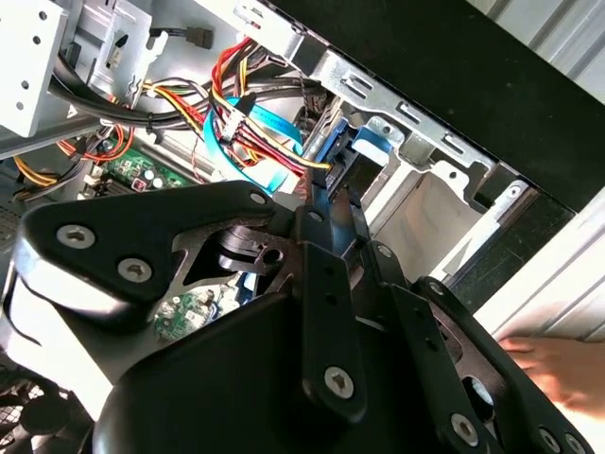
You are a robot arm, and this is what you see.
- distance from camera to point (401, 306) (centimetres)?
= 9.6
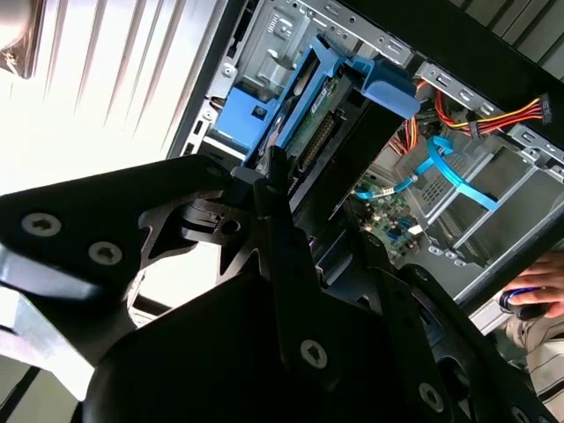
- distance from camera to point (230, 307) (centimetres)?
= 7.5
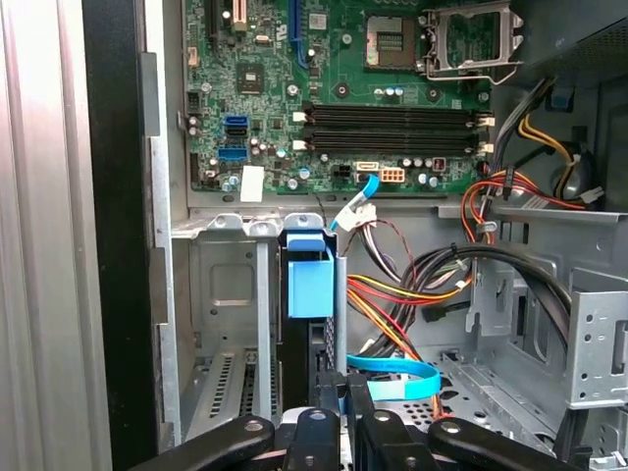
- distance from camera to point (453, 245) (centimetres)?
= 28.8
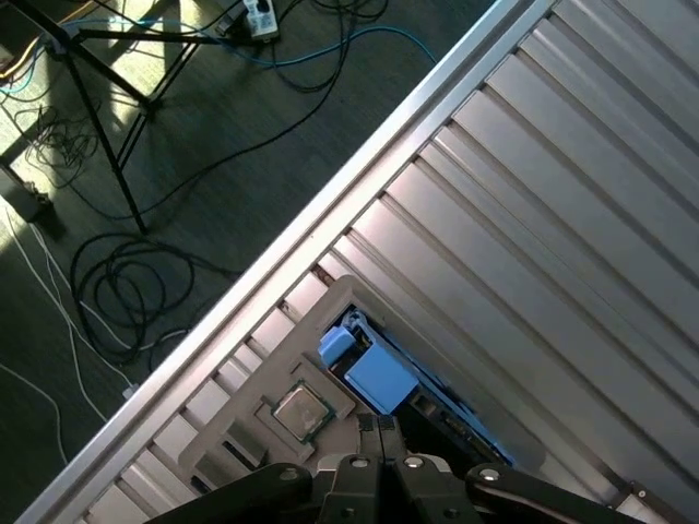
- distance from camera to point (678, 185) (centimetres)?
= 34.2
